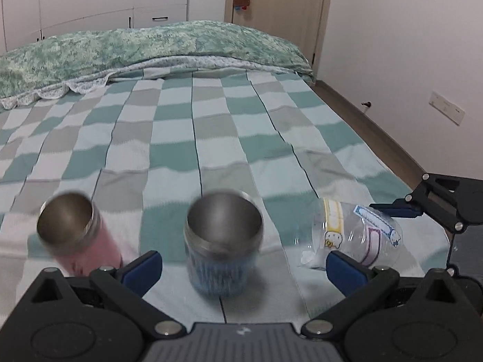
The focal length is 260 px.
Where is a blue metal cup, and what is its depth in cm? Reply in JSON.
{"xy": [223, 245], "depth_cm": 22.7}
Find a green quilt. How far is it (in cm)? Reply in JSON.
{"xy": [135, 48], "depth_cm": 81.7}
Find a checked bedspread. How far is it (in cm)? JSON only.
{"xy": [211, 138], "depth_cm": 56.0}
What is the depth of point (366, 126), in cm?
178.8
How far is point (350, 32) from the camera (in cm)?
171.3
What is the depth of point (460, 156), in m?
1.018
